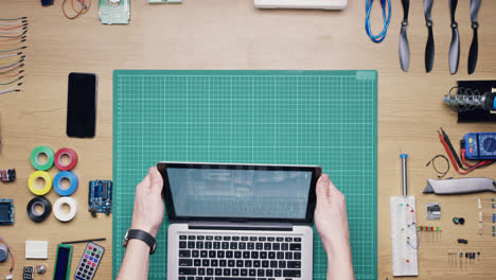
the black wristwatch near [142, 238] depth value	78.9 centimetres
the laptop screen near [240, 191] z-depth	82.1 centimetres
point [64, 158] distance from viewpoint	92.2 centimetres
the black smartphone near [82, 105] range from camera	91.8 centimetres
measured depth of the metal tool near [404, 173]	90.2 centimetres
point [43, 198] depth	91.5 centimetres
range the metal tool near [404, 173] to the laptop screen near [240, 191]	37.6 centimetres
